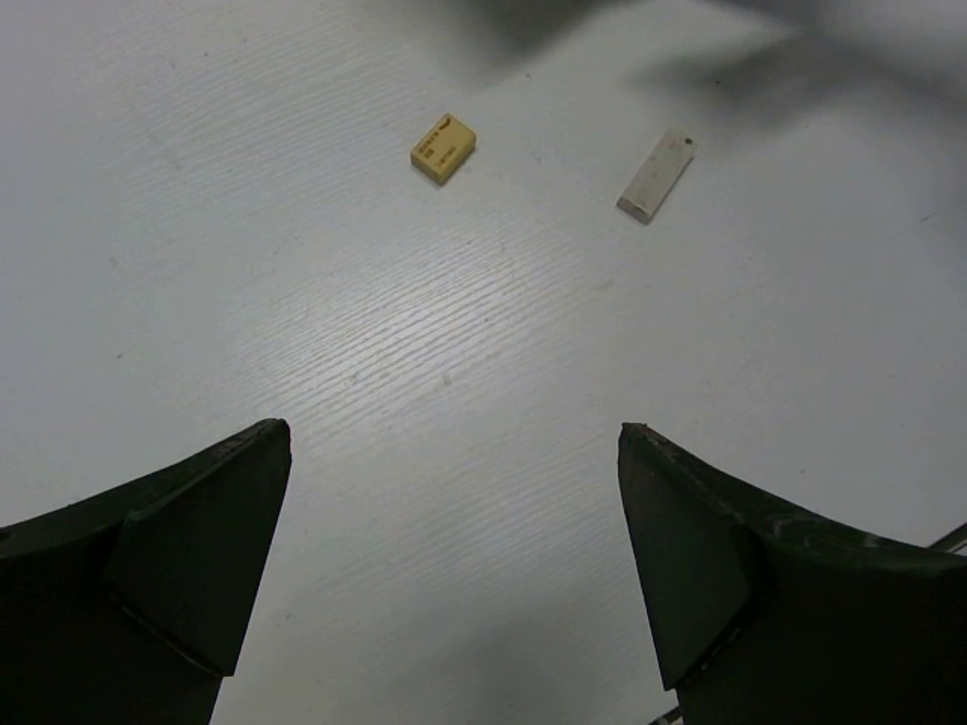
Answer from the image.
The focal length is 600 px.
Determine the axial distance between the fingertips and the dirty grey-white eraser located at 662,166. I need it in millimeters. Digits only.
220
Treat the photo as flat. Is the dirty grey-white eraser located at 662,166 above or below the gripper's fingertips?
above
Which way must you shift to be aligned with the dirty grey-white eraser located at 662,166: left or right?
right
